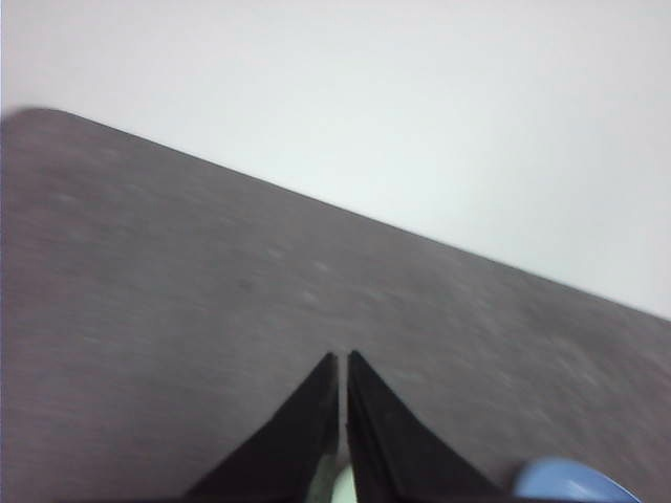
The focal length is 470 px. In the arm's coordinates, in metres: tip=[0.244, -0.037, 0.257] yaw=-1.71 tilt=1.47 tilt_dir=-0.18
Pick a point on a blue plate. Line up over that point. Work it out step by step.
Blue plate: pixel (571, 483)
Spot straight below the gripper: below the image
Error right in the image ≈ 0.327 m
Error up in the image ≈ 0.213 m
Image right, in the arm's axes = (cos(yaw), sin(yaw)) = (cos(-1.71), sin(-1.71)) = (-0.139, -0.990)
Image up, in the arm's axes = (-sin(yaw), cos(yaw)) = (0.990, -0.139)
Move = error right · image right + error up · image up = 0.327 · (-0.139, -0.990) + 0.213 · (0.990, -0.139) = (0.165, -0.353) m
New position = tip + move = (0.244, -0.037) + (0.165, -0.353) = (0.409, -0.390) m
Length of the move = √(0.165² + (-0.353)²) = 0.390 m
Already lined up (within 0.02 m)? 0.390 ≥ 0.02, so no
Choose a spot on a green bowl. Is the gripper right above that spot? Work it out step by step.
Green bowl: pixel (343, 485)
Spot straight below the gripper: below the image
Error right in the image ≈ 0.086 m
Error up in the image ≈ 0.140 m
Image right, in the arm's axes = (cos(yaw), sin(yaw)) = (cos(-1.71), sin(-1.71)) = (-0.139, -0.990)
Image up, in the arm's axes = (-sin(yaw), cos(yaw)) = (0.990, -0.139)
Move = error right · image right + error up · image up = 0.086 · (-0.139, -0.990) + 0.140 · (0.990, -0.139) = (0.127, -0.105) m
New position = tip + move = (0.244, -0.037) + (0.127, -0.105) = (0.371, -0.142) m
Length of the move = √(0.127² + (-0.105)²) = 0.165 m
Lined up (within 0.02 m)? 0.165 ≥ 0.02, so no
